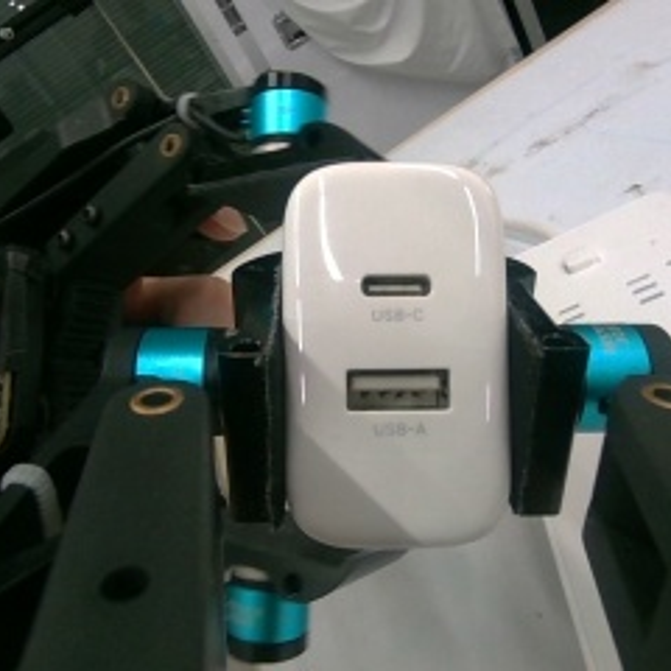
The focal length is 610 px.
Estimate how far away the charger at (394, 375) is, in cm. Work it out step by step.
Physical size ~ 6.0 cm
Edges: (394, 163), (394, 549)
Size in the image = 549 - 163 = 386 px
Distance = focal length * physical size / size in the image = 610 * 6.0 / 386 = 9.5 cm
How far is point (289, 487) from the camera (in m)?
0.10
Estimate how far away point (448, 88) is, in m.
1.80
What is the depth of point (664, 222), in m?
0.23
